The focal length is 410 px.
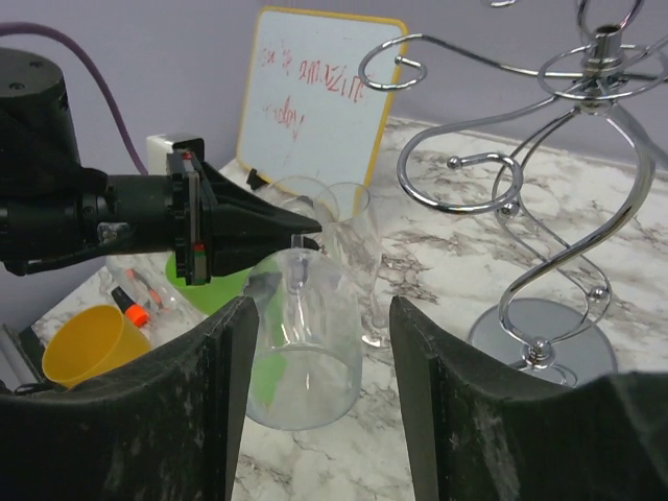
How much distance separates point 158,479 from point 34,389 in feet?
2.22

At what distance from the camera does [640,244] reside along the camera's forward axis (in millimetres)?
492

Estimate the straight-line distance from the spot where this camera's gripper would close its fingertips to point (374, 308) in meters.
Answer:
0.39

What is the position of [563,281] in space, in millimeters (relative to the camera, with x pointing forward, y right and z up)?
(487, 271, -33)

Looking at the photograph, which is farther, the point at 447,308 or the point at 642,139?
the point at 447,308

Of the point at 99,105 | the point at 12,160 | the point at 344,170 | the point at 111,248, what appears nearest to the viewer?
the point at 12,160

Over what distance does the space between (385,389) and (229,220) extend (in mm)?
283

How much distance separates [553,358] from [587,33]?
1.039 ft

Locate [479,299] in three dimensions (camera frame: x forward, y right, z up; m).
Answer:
(0.499, 0.174, -0.056)

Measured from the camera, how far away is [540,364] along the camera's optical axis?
1.334ft

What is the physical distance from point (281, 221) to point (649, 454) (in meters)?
0.27

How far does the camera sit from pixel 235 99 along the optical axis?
873mm

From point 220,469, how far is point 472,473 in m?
0.07

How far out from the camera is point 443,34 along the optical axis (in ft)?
2.07

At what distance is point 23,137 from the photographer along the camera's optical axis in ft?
0.68

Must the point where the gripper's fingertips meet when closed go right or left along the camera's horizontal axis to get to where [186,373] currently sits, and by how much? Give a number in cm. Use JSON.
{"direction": "left", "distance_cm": 2.5}

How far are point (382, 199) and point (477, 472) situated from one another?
613 millimetres

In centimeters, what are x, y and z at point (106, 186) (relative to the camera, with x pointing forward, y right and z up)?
(26.5, -15.0, 4.4)

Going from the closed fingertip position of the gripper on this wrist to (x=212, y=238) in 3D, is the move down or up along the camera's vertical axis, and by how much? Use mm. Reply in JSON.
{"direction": "up", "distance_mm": 29}

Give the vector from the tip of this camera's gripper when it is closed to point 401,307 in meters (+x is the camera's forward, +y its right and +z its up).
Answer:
(-0.021, 0.026, 0.003)

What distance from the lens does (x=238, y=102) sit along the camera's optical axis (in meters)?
0.88

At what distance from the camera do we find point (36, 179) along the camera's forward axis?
22.9 cm

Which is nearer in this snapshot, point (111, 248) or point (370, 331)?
point (111, 248)

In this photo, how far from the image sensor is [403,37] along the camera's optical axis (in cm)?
47.4

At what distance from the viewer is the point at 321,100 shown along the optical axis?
61.3cm

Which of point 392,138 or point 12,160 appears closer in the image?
point 12,160

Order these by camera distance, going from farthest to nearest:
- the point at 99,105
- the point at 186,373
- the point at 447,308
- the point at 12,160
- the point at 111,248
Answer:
1. the point at 99,105
2. the point at 447,308
3. the point at 111,248
4. the point at 12,160
5. the point at 186,373
